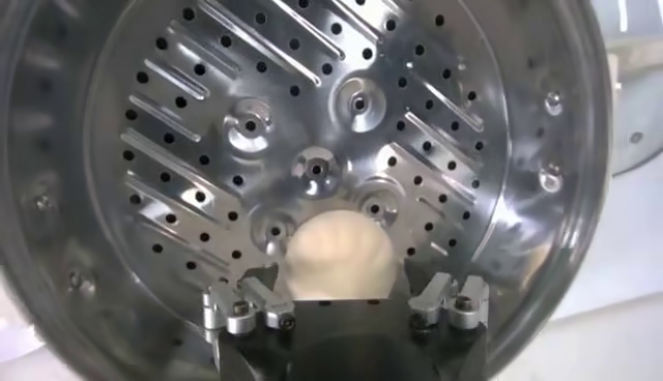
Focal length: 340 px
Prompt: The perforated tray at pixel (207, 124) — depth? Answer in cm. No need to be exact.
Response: 21

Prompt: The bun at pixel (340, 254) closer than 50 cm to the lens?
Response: yes

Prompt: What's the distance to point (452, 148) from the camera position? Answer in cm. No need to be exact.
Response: 24

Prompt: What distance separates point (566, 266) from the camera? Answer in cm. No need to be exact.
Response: 20

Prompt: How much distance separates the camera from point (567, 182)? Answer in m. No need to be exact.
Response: 0.20

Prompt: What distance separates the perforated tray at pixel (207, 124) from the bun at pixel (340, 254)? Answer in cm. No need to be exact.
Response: 12

